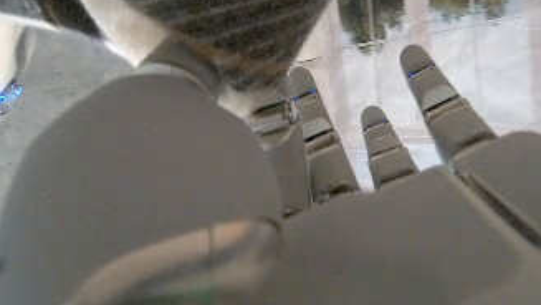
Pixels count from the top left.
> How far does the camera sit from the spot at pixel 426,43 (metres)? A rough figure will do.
About 0.64m
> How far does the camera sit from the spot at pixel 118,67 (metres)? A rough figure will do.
About 0.97m
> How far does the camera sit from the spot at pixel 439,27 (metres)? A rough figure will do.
About 0.62m
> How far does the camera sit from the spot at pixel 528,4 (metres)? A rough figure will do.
About 0.52m
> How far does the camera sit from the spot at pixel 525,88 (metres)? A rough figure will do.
About 0.55m
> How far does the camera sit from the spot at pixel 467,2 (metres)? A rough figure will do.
About 0.57m
